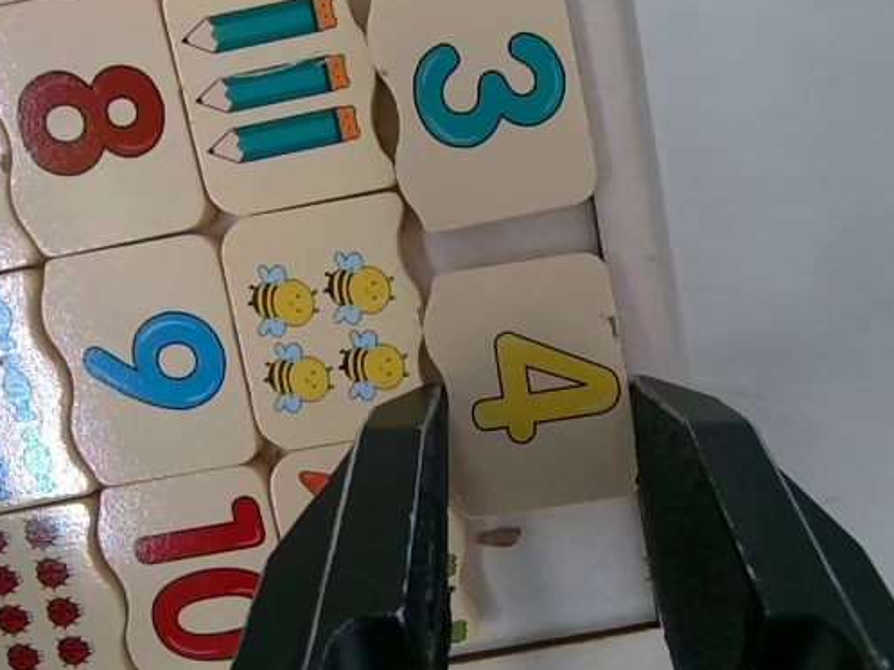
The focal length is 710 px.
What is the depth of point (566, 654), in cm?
11.8
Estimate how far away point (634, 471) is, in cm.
10.0
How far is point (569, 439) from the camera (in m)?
0.100
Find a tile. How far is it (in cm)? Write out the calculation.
Pixel: (76, 67)
Opposite edges: (11, 140), (178, 97)
Apparent size = sqrt((178 - 11)^2 + (140 - 97)^2) = 172 px
Real size ≈ 2.5 cm
Distance from the camera = focal length * real size / apparent size = 710 * 2.5 / 172 = 10.3 cm
